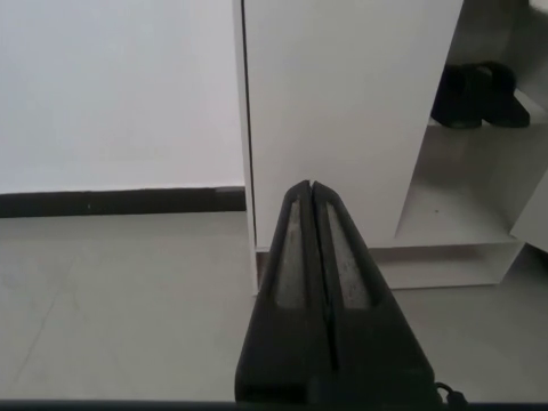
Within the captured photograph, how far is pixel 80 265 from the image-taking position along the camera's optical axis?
0.92 m

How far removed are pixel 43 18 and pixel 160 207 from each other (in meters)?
0.49

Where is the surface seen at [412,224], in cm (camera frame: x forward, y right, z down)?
(80.6, 30.2, 4.2)

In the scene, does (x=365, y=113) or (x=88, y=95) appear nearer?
(x=365, y=113)

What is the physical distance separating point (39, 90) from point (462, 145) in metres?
1.03

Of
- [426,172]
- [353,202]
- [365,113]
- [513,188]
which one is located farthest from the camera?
[426,172]

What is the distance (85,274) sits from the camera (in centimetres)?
90.3

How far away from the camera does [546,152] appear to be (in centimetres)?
68.7

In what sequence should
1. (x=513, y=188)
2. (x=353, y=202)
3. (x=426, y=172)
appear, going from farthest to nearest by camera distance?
1. (x=426, y=172)
2. (x=513, y=188)
3. (x=353, y=202)

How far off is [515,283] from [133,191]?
3.250ft

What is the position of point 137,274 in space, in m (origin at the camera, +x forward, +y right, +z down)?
(0.901, -0.328, 0.167)

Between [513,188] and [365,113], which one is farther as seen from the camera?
[513,188]

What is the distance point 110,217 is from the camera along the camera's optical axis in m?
1.04

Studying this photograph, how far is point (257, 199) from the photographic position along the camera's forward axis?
636 mm

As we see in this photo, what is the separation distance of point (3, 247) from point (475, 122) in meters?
1.13

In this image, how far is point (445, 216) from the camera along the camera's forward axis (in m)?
0.82

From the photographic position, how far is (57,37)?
30.11 inches

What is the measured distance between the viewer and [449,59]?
0.82 m

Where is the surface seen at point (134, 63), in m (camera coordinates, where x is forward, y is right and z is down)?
(0.803, -0.298, -0.303)

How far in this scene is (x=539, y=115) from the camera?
67.8cm

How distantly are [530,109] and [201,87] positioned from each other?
2.204ft

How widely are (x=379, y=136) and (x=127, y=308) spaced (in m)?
0.65
